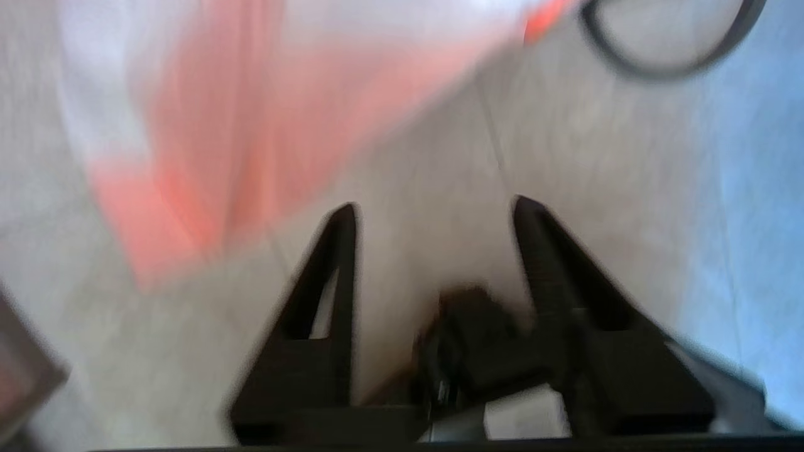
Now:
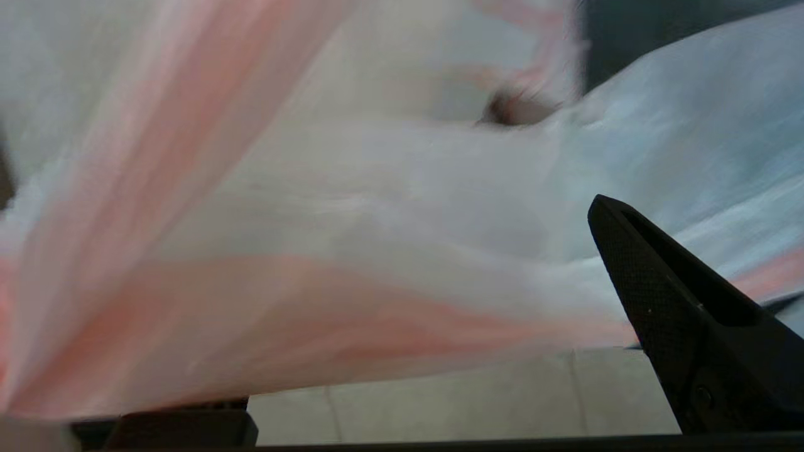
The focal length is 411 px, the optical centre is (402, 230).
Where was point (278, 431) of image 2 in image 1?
[221, 276]
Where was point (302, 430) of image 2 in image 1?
[246, 271]
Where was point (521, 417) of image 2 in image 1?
[460, 226]
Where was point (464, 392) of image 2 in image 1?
[403, 208]
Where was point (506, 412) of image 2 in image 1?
[446, 223]
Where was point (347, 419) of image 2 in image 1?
[290, 253]
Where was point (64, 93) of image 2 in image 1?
out of view
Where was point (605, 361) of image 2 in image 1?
[533, 160]
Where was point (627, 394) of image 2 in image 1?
[554, 190]
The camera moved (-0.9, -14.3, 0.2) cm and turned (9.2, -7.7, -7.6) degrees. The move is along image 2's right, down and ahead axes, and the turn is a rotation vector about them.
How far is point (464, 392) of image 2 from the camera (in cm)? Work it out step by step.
Match in image 1: (403, 208)
Lens distortion: small
Without the rotation = (403, 208) rotated by (-9.2, 7.7, 7.6) degrees = (457, 278)
Shift in y = 278 - 392 = -114 px
Pixels from centre = 278 - 230 = 48 px
Depth = (focal length · move down - pixels from centre · move ahead) / shift = (411 · (-14.3) - 48 · 0.2) / (-114) = (-5877.3 - 9.6) / (-114) = -5886.9 / (-114) = 51.6 cm
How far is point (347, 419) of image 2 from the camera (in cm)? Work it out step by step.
Match in image 1: (290, 253)
Lens distortion: small
Without the rotation = (290, 253) rotated by (-9.2, 7.7, 7.6) degrees = (340, 307)
Shift in y = 307 - 419 = -112 px
Pixels from centre = 307 - 230 = 77 px
Depth = (focal length · move down - pixels from centre · move ahead) / shift = (411 · (-14.3) - 77 · 0.2) / (-112) = (-5877.3 - 15.4) / (-112) = -5892.7 / (-112) = 52.6 cm
